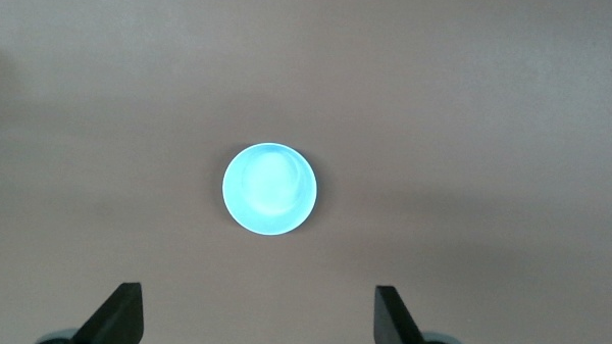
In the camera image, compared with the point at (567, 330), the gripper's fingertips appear higher.
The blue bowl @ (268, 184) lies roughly 37.9 centimeters from the fingertips.
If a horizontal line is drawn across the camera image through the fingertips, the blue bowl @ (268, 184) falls above it.
